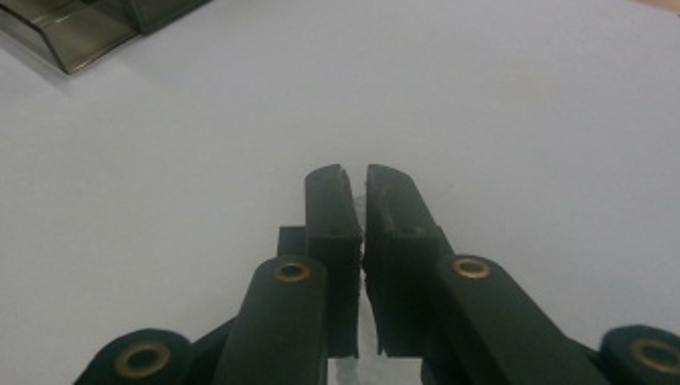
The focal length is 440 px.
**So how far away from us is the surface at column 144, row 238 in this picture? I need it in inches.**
The depth at the surface at column 144, row 238 is 7.6 in.

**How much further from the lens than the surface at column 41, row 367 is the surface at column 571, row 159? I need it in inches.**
The offset in depth of the surface at column 571, row 159 relative to the surface at column 41, row 367 is 2.8 in.

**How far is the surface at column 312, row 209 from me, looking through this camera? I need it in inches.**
From the look of it, the surface at column 312, row 209 is 3.5 in from the camera.

